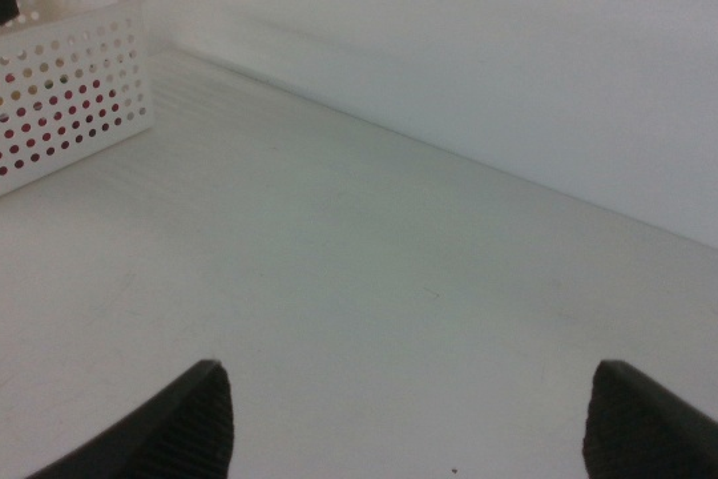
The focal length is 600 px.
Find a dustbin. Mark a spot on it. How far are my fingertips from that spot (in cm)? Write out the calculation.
Where the fingertips would meet: pixel (414, 400), depth ≈ 11.9 cm
Dustbin: pixel (48, 92), depth ≈ 56.0 cm
Ahead = object depth - fingertip depth = 56.0 - 11.9 = 44.1 cm
Right of the fingertips ≈ -31.5 cm
Down from the fingertips ≈ -16.8 cm
Total distance = √(ahead² + right² + down²) = √(44.1² + (-31.5)² + (-16.8)²) = 56.7 cm
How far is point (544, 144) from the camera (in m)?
0.625
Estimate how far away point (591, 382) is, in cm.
45.1
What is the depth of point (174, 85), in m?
0.797
